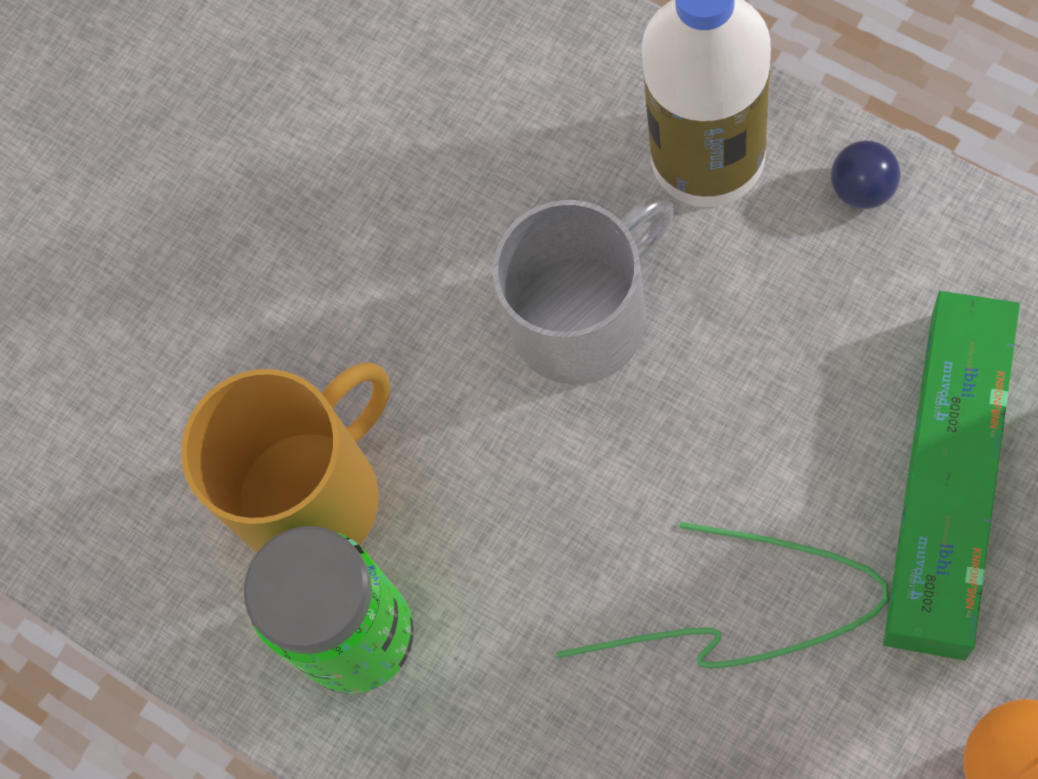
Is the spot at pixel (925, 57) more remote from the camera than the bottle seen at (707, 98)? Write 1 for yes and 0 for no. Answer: 1
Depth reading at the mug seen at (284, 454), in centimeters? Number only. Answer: 104.0
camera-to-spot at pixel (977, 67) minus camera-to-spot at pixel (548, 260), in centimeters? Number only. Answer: 92.5
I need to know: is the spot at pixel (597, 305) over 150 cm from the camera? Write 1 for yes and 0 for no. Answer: 0
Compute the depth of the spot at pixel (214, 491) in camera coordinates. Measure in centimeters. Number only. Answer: 97.8
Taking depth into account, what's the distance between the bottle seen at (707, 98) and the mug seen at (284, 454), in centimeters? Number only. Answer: 31.9
